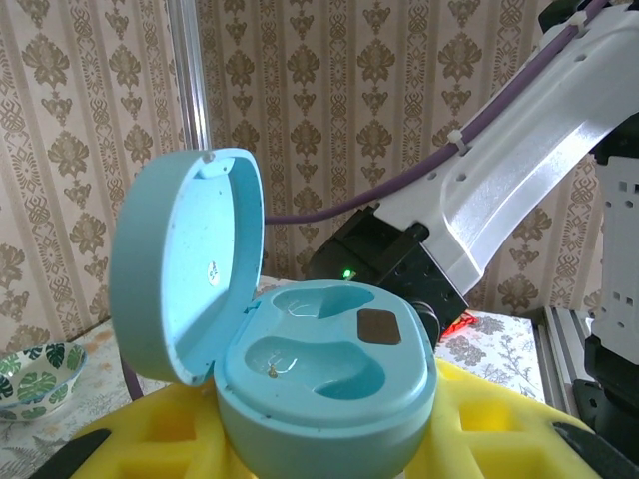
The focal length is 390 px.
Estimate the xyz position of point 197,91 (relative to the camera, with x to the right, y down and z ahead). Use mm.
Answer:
(-266, -315, 817)

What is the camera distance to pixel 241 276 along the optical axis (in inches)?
4.38

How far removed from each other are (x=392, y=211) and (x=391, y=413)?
17.0cm

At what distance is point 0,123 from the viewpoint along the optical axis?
1.730ft

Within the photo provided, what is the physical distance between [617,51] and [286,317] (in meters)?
0.238

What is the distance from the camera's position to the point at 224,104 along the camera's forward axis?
2.709ft

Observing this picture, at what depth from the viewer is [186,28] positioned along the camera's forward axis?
2.534 feet

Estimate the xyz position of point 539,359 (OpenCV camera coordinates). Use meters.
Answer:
(0.328, 0.181, 0.583)

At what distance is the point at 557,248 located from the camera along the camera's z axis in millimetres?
668

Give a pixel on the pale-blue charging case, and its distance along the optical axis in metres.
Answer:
[329, 369], 0.074 metres

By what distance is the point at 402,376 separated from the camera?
0.224 ft

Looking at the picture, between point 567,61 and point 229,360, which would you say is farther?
point 567,61

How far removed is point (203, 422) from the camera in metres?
0.069

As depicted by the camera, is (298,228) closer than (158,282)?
No

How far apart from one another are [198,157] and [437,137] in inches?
26.58

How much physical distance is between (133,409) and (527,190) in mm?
218

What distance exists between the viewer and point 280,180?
0.834m

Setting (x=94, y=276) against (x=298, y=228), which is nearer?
(x=94, y=276)
